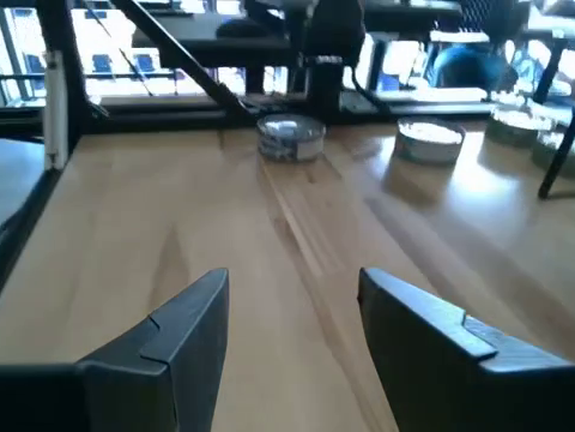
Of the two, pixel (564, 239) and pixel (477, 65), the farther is pixel (477, 65).
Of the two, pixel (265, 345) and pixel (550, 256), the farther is pixel (550, 256).
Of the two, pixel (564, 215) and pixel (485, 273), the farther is pixel (564, 215).
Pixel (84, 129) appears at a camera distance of 51 cm.
